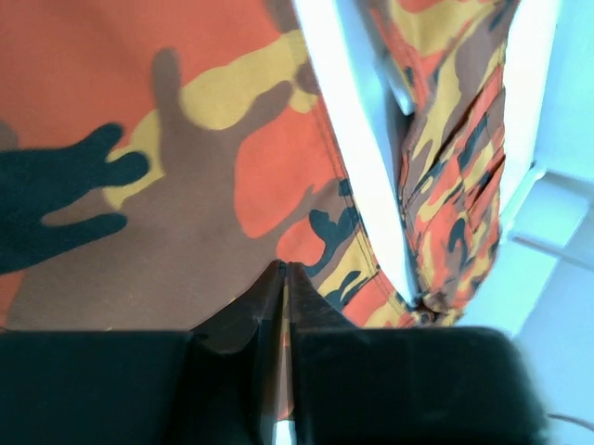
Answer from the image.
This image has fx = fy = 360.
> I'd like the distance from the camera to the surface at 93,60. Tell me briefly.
The range from the camera to the surface at 93,60 is 118 mm.
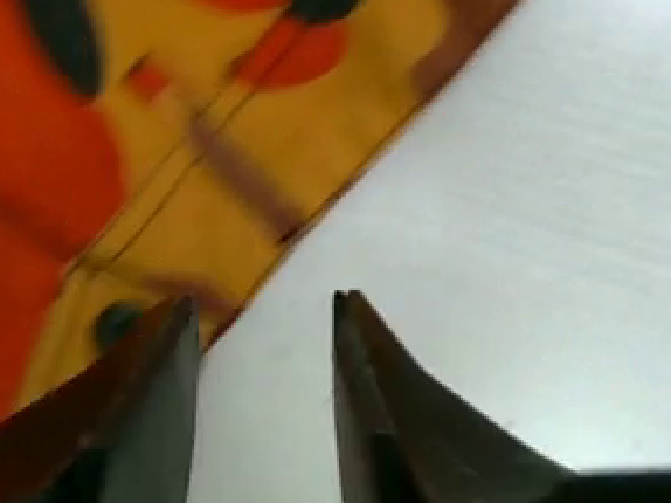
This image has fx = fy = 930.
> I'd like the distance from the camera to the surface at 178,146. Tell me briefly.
The range from the camera to the surface at 178,146 is 256 mm.
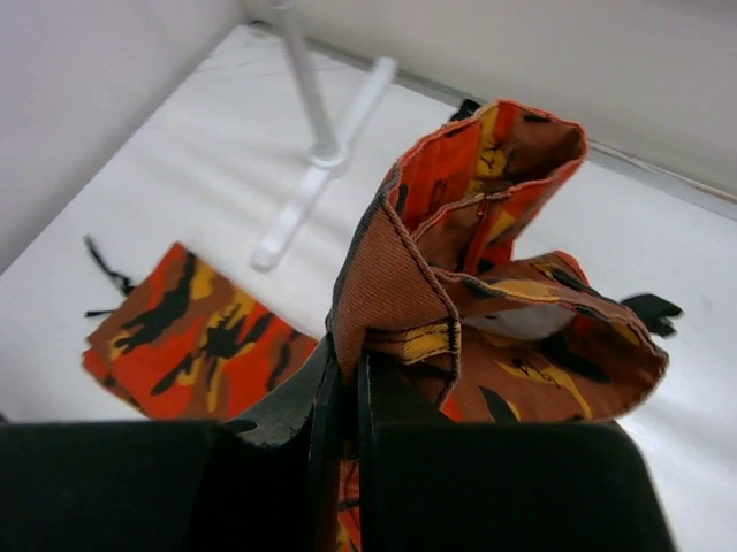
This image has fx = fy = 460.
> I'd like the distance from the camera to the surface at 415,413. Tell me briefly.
The range from the camera to the surface at 415,413 is 79 mm.
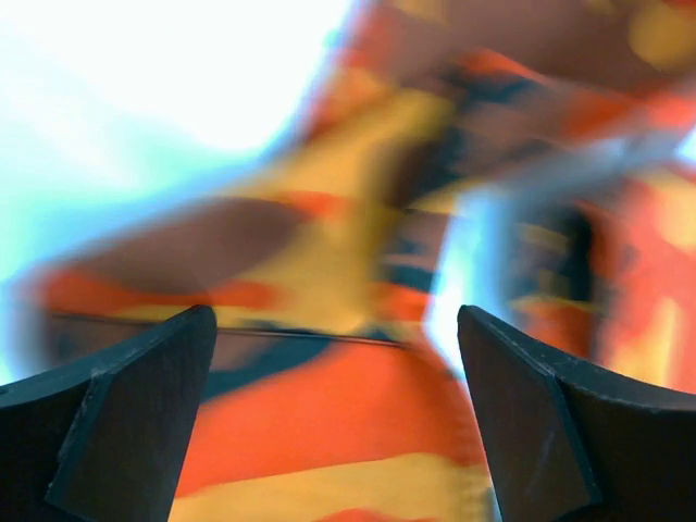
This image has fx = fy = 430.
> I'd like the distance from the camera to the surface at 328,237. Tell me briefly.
The range from the camera to the surface at 328,237 is 176 mm.
